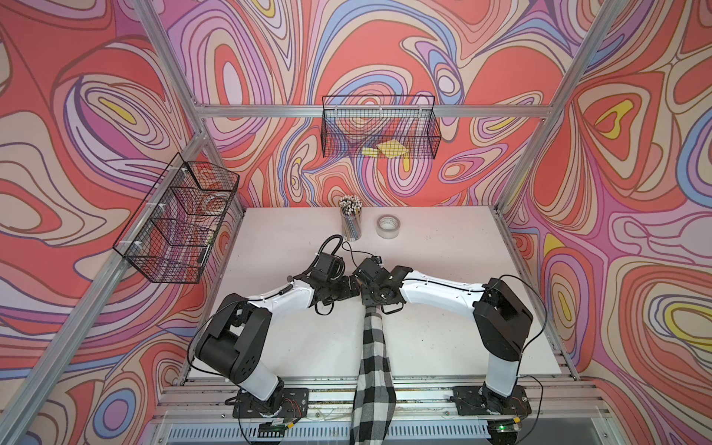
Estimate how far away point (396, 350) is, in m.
0.846
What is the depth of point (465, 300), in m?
0.509
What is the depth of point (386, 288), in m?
0.641
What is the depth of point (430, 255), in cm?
109.3
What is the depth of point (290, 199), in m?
1.232
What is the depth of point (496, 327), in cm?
46.5
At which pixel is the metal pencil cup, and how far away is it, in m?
(350, 205), 0.985 m
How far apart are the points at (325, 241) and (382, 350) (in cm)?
36.0
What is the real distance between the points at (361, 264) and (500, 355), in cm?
35.3
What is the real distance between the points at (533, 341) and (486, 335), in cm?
11.0
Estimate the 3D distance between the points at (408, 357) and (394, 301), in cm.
28.4
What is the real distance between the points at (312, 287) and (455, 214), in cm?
82.4
